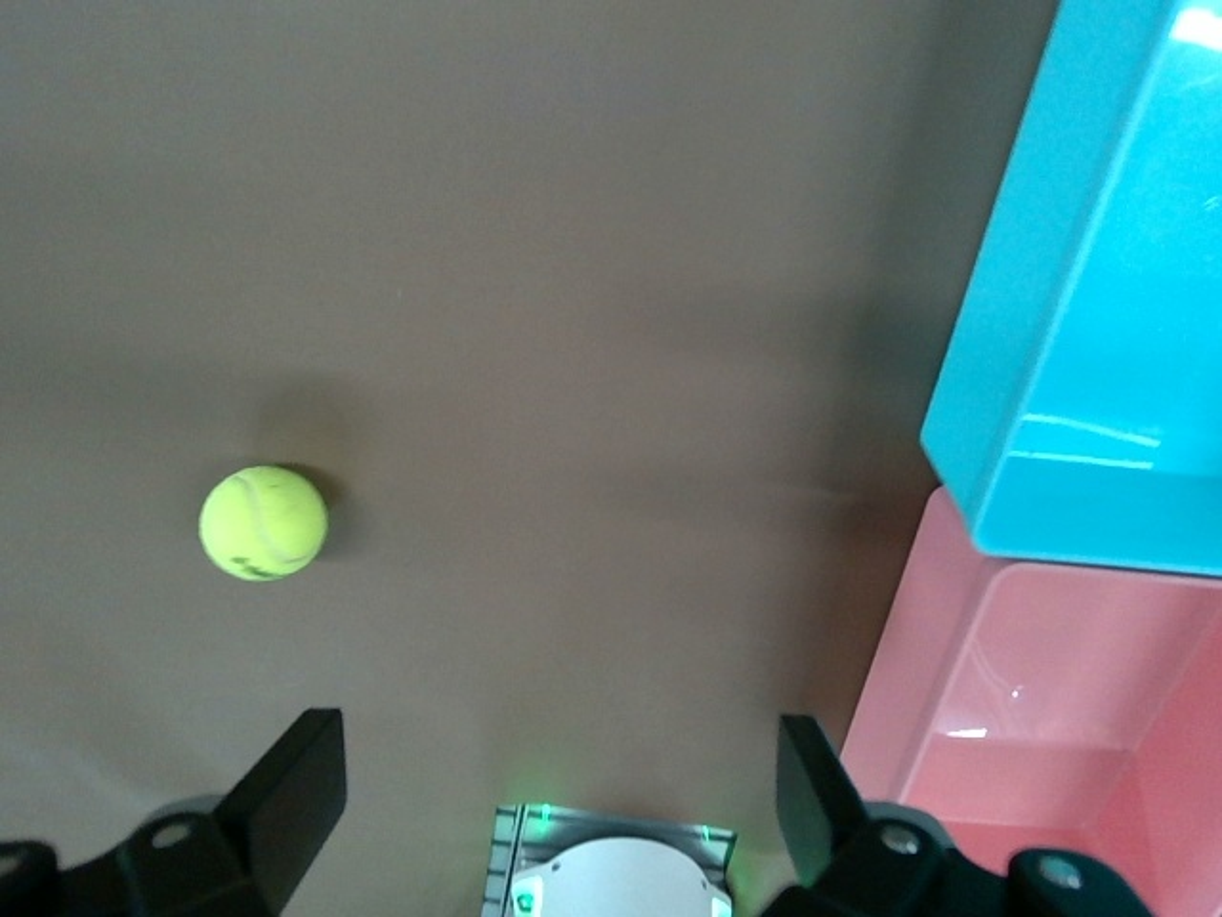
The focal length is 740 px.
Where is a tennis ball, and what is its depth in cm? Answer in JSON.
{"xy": [264, 514], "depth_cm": 39.7}
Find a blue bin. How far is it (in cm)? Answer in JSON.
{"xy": [1072, 438], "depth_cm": 43.8}
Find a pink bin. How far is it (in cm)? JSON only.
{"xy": [1041, 705], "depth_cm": 52.4}
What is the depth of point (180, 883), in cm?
9.6
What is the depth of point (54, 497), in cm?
45.6
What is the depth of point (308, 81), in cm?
35.7
